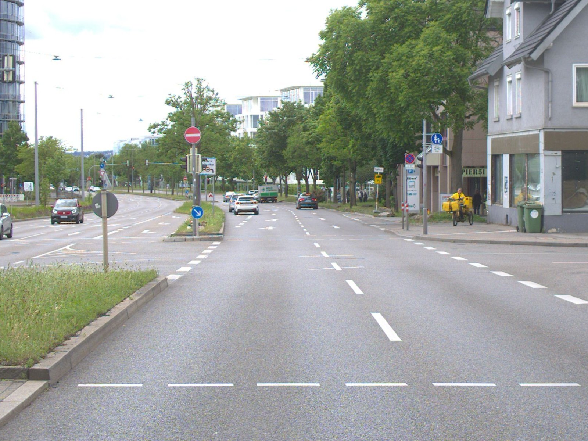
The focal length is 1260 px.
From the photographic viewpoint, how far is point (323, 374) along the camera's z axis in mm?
10779

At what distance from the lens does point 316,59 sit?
63.4 metres

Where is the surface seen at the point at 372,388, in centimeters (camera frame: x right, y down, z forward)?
(63, 133, 1003)

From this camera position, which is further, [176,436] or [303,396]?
[303,396]

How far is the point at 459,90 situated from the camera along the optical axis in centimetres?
6071

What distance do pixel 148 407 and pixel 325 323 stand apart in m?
5.95

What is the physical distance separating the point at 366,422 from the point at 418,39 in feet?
174

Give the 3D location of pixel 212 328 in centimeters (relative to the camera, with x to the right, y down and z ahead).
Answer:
(-91, 121, 1422)

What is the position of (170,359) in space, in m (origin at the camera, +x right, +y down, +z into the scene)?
(-1.13, 1.28, 11.59)

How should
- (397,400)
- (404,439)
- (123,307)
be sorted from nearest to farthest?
(404,439)
(397,400)
(123,307)

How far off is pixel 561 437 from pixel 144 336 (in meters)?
6.30

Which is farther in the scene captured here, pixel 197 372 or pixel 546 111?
pixel 546 111

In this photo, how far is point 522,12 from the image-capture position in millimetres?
49221

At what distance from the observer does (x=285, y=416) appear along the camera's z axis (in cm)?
879

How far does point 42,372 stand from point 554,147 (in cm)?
3571

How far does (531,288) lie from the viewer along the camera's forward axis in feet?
67.5

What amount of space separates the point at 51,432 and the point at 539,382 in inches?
168

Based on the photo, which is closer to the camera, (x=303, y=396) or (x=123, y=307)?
(x=303, y=396)

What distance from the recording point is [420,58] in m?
58.9

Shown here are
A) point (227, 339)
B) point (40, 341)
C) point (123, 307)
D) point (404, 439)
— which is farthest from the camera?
point (123, 307)

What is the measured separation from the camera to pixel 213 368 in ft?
36.3

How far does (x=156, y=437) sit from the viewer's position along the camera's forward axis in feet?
26.1

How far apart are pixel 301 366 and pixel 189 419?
263cm
